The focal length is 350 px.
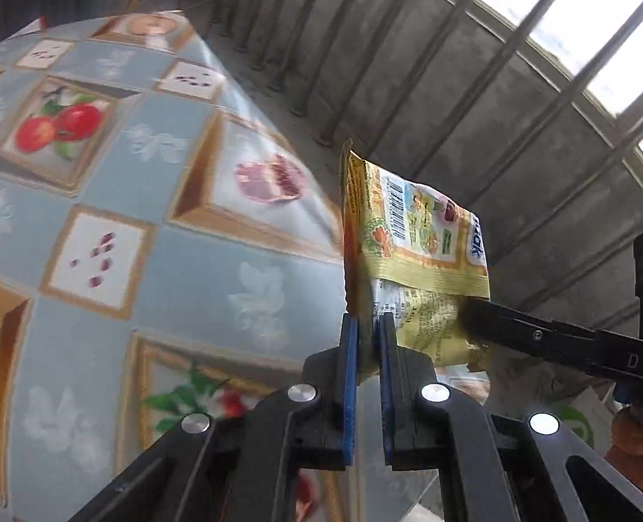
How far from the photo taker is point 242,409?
184mm

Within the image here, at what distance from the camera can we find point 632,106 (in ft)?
1.55

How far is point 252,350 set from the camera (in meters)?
0.20

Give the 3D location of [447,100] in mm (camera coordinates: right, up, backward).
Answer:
(320, 422, -795)

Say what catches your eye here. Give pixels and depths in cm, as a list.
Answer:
- fruit-patterned tabletop [82,208]: 20.8 cm
- yellow snack wrapper [409,231]: 14.2 cm

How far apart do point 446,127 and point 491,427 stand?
75.5cm

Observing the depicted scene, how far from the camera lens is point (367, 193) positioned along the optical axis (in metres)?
0.13

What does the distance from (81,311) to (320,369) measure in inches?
6.80

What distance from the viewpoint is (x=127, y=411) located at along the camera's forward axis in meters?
0.16

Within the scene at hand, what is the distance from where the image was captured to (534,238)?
75.8cm

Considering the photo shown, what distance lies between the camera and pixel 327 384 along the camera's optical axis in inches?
3.42

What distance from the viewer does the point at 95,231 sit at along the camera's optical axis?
205 millimetres

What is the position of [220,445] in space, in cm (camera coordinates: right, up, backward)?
(-2.5, -4.2, -7.0)

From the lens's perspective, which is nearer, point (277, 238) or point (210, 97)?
point (277, 238)

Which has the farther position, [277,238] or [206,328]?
[277,238]

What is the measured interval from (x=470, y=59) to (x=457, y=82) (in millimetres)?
72

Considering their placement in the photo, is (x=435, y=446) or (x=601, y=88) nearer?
(x=435, y=446)

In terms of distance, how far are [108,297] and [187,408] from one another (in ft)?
0.27
